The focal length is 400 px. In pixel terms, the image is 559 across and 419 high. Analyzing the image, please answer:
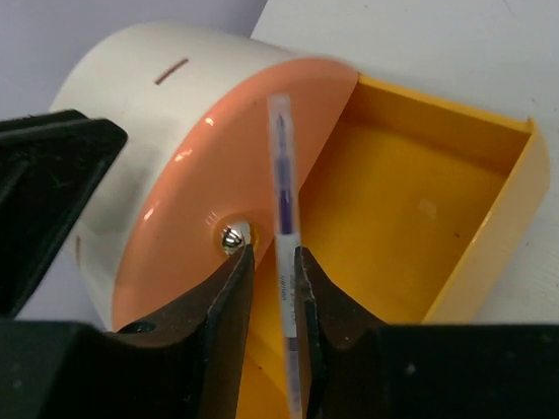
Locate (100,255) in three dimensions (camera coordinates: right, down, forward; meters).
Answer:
(-0.090, 0.023, 0.201)

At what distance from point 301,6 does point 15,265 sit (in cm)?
49.3

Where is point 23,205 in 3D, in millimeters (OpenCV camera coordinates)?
(-93, -1, 146)

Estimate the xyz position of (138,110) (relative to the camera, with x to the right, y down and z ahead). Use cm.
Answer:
(-7.6, -5.3, 21.6)

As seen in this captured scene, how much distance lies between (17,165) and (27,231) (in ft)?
0.081

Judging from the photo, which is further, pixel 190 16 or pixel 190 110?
pixel 190 16

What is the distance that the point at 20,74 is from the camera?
440 millimetres

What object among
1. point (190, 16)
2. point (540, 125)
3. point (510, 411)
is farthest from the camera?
point (190, 16)

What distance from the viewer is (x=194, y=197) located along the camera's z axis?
7.29 inches

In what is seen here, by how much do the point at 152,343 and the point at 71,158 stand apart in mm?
117

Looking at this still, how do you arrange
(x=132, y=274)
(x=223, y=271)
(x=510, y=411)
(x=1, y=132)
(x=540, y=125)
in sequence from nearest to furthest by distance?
1. (x=510, y=411)
2. (x=223, y=271)
3. (x=1, y=132)
4. (x=132, y=274)
5. (x=540, y=125)

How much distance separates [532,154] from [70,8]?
0.484 metres

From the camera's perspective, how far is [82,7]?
454 millimetres

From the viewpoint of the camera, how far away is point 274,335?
0.299 m

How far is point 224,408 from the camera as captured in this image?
0.101 meters

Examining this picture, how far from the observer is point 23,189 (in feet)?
0.474

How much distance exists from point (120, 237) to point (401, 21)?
1.254 feet

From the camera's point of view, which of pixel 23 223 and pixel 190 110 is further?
pixel 190 110

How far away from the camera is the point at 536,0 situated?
1.137 ft

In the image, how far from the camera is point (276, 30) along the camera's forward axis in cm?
54.5

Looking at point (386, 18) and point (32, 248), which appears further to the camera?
point (386, 18)

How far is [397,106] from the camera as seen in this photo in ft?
0.748

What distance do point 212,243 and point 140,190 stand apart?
0.142 ft
